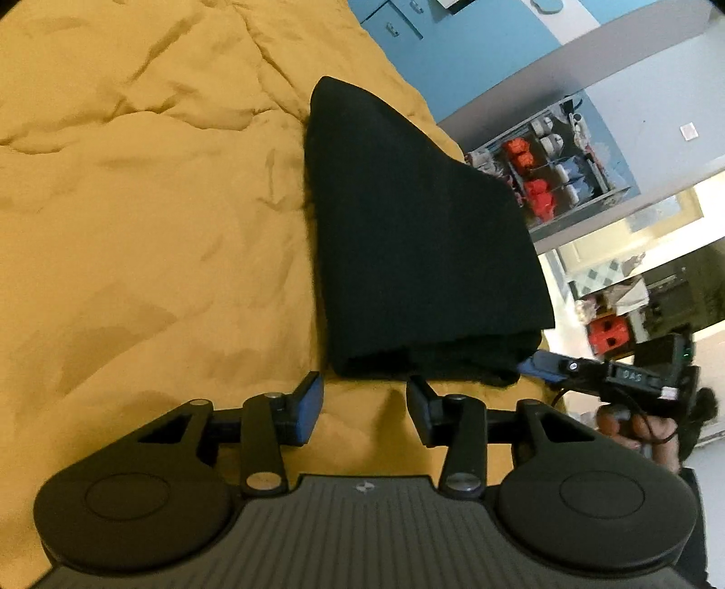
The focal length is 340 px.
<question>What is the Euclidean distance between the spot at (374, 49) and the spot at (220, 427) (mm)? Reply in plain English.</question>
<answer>The vector from the spot at (374, 49) to the spot at (220, 427) has a length of 668 mm.</answer>
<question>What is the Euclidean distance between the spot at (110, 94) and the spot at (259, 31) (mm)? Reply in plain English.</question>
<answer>The vector from the spot at (110, 94) to the spot at (259, 31) has a length of 224 mm.</answer>
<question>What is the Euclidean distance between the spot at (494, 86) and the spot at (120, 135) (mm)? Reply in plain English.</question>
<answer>The vector from the spot at (494, 86) to the spot at (120, 135) has a length of 1567 mm.</answer>
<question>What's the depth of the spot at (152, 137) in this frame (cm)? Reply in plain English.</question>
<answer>Along the camera's viewing axis, the spot at (152, 137) is 16.6 cm out.</answer>
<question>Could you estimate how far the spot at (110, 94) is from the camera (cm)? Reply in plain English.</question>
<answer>The distance from the camera to the spot at (110, 94) is 16.2 cm.</answer>
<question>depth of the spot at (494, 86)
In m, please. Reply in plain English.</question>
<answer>Seen from the camera, the spot at (494, 86) lies at a depth of 1.215 m.</answer>
